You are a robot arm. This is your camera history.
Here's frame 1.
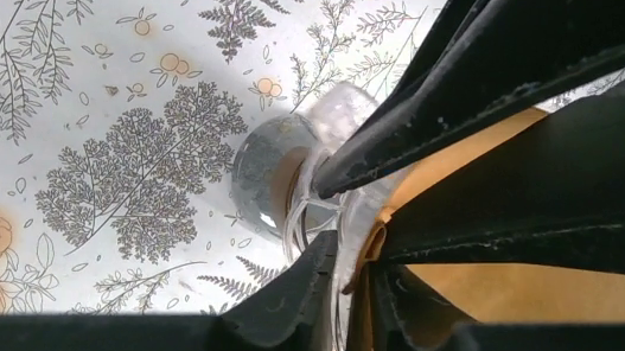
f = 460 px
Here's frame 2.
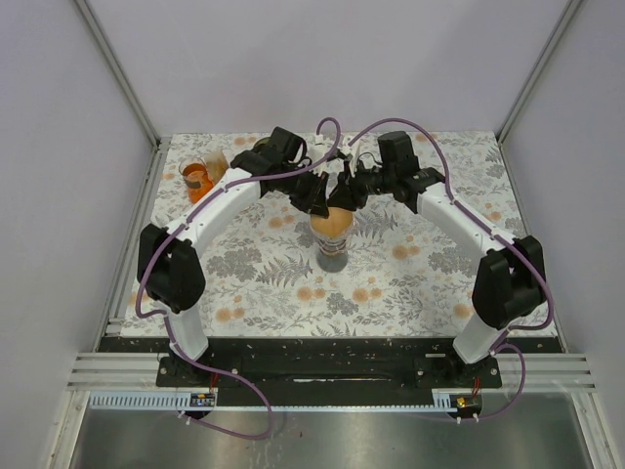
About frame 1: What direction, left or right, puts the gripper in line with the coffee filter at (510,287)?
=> right
